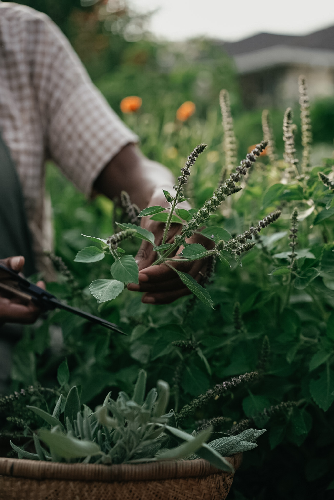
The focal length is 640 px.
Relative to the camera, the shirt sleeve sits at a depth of 87 cm.
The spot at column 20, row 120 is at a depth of 87 cm.
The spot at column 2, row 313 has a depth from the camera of 62 cm.
